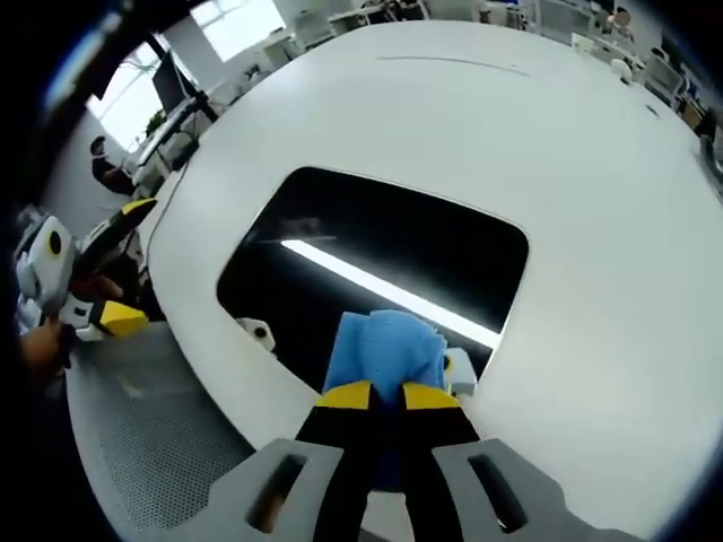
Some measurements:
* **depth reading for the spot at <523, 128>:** 180 millimetres
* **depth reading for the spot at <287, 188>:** 215 millimetres
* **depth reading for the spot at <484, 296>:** 132 millimetres
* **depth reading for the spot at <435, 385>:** 108 millimetres
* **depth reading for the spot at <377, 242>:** 164 millimetres
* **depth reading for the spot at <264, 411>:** 144 millimetres
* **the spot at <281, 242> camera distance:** 189 millimetres
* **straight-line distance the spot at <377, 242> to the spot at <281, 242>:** 85 millimetres
